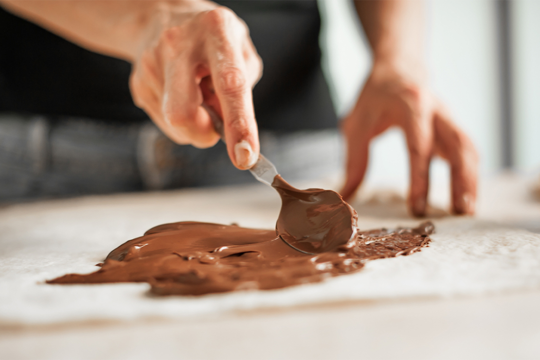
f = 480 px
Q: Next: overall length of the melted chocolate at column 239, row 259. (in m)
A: 0.210
